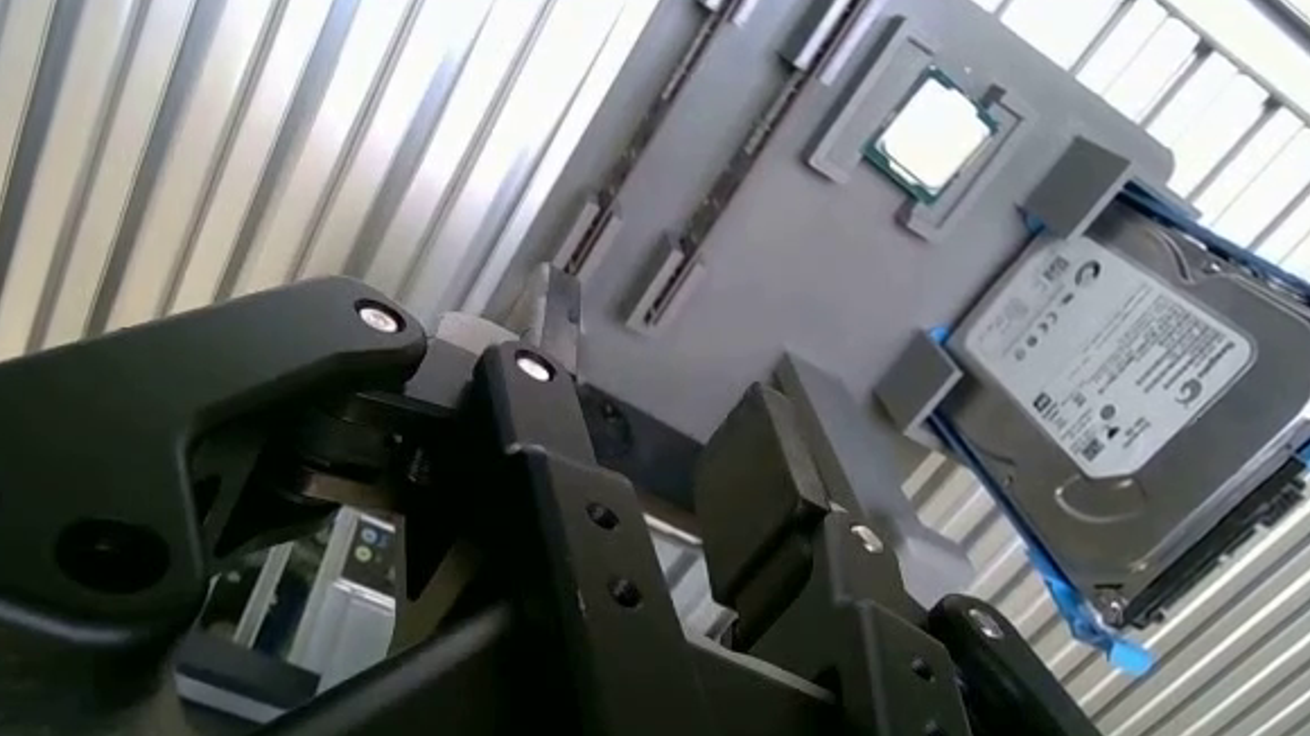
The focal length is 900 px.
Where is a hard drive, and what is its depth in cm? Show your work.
Position in the image: (1143, 398)
Edge pixels: (1010, 507), (1268, 281)
Apparent span = √((1268 − 1010)² + (507 − 281)²) = 343 px
Real span ≈ 10.2 cm
Distance = focal length × real span ÷ apparent span = 900 × 10.2 ÷ 343 = 26.8 cm
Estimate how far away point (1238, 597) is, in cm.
46.7
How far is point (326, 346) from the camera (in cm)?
9.5
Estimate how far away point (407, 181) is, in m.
0.336
